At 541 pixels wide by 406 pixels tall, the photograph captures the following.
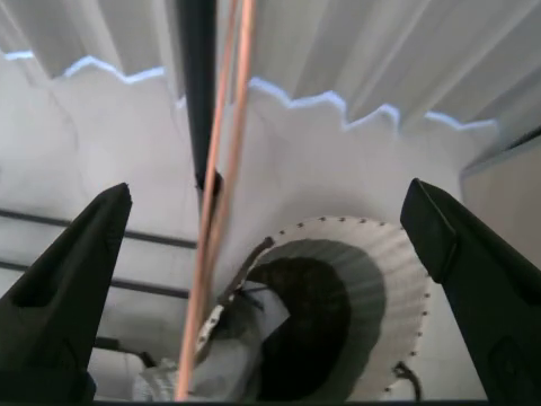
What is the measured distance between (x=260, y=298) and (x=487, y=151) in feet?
3.11

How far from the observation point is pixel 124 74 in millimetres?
1152

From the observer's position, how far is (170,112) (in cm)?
116.9

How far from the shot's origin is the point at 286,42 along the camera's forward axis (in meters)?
1.01

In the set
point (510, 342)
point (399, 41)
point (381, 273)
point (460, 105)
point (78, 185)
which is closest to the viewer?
point (510, 342)

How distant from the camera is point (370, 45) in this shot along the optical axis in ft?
3.29

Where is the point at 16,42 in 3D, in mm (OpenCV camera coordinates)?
(-799, -507, 1073)

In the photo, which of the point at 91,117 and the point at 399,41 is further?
the point at 91,117

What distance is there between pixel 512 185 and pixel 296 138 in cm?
64.9

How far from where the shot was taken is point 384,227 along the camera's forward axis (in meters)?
0.71

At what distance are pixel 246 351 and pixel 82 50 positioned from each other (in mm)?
1030

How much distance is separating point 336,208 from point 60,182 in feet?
2.81

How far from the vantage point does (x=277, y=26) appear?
95.8 cm

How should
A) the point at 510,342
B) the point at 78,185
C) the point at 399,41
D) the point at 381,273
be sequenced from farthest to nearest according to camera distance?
the point at 78,185
the point at 399,41
the point at 381,273
the point at 510,342

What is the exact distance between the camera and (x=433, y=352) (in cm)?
108.9

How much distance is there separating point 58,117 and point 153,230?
1.591 feet

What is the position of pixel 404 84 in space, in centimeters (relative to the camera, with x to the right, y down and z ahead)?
(39.6, -35.5, 112.0)

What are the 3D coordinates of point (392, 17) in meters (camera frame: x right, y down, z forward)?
(0.293, -0.448, 0.902)

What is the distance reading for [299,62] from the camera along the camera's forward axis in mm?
1068

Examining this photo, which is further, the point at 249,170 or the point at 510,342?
the point at 249,170

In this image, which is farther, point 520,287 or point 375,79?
point 375,79

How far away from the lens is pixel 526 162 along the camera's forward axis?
3.583 feet

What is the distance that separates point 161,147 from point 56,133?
1.086 feet
